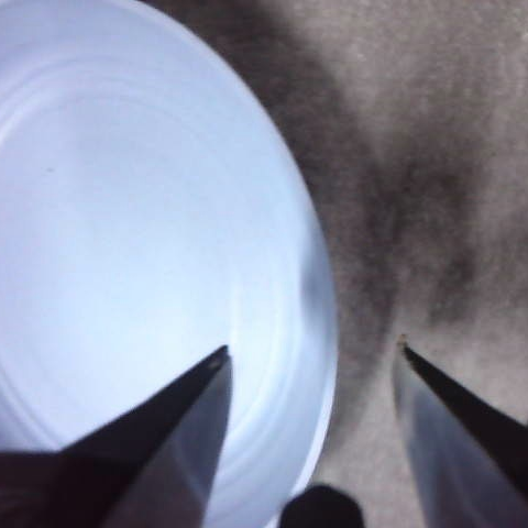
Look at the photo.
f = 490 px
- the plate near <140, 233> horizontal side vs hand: left
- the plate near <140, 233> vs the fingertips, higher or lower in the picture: higher
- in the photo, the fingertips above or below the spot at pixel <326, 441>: above
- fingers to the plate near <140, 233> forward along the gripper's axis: 2 in
